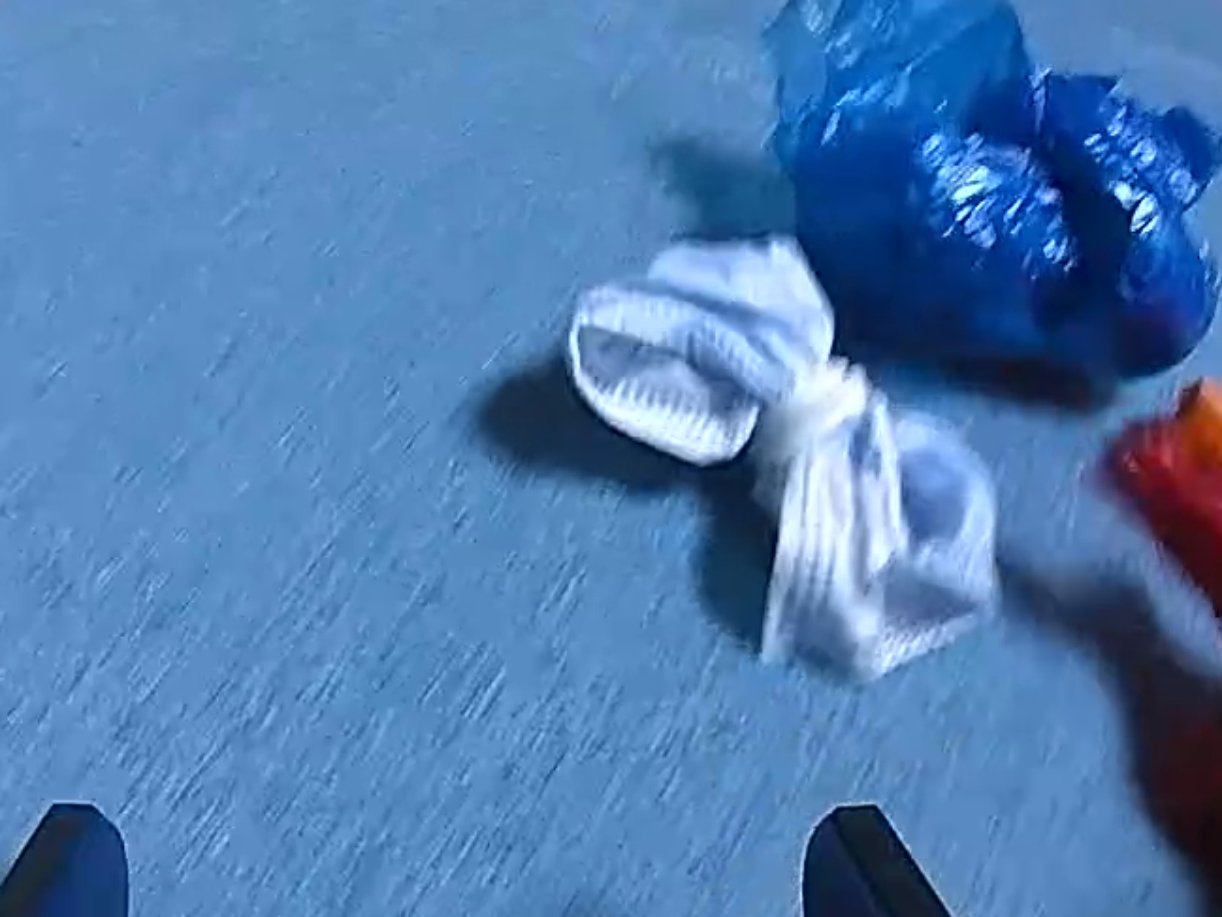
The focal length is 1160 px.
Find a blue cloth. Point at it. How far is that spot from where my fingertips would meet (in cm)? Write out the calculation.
Where the fingertips would meet: at (451, 830), depth ≈ 13.1 cm
Blue cloth: at (705, 358), depth ≈ 19.1 cm
Forward = object depth − fingertip depth = 19.1 − 13.1 = 6.0 cm
Right of the fingertips ≈ 4.3 cm
Down from the fingertips ≈ -6.3 cm
Straight-line distance = √(forward² + right² + down²) = √(6.0² + 4.3² + (-6.3)²) = 9.7 cm
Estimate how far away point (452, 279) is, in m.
0.23
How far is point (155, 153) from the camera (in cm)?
24.8
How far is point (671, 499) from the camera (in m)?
0.21
